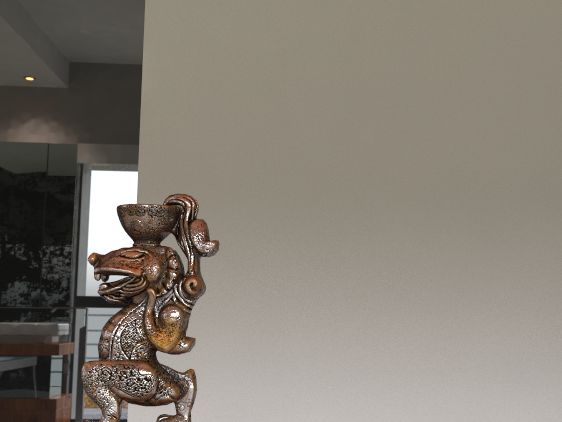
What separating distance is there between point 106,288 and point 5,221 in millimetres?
1786

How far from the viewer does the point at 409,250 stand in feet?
9.13

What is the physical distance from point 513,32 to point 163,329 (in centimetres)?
212

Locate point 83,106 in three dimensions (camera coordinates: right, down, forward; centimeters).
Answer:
(-62, -33, 284)

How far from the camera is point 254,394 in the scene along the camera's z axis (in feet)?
8.96

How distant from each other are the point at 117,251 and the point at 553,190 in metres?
2.00

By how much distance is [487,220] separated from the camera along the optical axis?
9.16ft

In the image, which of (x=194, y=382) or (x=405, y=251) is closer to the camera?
(x=194, y=382)

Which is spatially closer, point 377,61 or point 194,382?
point 194,382

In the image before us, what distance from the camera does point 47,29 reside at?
2875mm

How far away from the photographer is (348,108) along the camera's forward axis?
2841 mm

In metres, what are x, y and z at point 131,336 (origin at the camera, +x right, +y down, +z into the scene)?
(-0.19, 0.16, 1.12)

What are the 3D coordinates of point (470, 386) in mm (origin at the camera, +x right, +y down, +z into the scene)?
(603, 559, 2729)

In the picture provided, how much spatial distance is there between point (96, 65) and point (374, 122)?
2.97 feet

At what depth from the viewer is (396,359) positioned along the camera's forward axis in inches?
108

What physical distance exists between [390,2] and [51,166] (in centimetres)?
121

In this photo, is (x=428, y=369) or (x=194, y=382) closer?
(x=194, y=382)

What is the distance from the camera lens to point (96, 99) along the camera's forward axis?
2.85 metres

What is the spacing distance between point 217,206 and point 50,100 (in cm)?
62

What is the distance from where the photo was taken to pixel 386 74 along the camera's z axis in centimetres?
285

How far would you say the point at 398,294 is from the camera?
2.77 m
